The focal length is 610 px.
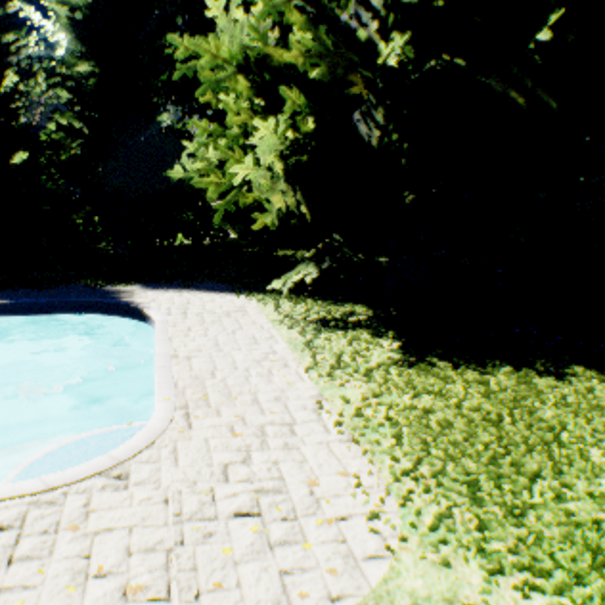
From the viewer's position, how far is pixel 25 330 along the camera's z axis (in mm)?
15751

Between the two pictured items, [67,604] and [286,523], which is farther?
[286,523]

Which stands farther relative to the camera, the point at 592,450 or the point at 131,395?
the point at 131,395

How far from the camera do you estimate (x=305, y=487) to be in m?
7.39

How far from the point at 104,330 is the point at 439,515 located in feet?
37.6

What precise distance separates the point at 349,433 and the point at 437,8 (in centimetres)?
906

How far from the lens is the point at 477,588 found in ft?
19.6

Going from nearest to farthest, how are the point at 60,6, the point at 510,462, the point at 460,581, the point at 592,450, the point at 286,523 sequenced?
1. the point at 460,581
2. the point at 286,523
3. the point at 510,462
4. the point at 592,450
5. the point at 60,6

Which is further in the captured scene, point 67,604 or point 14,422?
point 14,422

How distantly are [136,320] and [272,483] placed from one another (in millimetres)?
9180

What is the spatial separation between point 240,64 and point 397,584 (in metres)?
11.9

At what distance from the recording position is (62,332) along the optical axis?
16008 mm

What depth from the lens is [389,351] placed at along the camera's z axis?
12.6 metres

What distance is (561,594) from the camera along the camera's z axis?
19.6 feet

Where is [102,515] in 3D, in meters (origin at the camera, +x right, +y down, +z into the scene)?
(-2.17, 2.27, 6.51)

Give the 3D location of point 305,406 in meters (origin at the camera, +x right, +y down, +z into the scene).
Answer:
(-0.04, 1.55, 9.67)

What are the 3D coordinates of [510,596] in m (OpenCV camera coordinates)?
(1.69, 2.48, 5.92)

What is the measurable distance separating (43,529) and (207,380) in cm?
462

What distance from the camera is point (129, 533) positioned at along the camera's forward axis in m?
6.26

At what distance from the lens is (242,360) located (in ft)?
38.2

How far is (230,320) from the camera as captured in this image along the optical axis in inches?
568

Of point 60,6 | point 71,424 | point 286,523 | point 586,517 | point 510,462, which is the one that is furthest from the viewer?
point 60,6

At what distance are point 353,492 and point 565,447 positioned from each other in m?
3.14
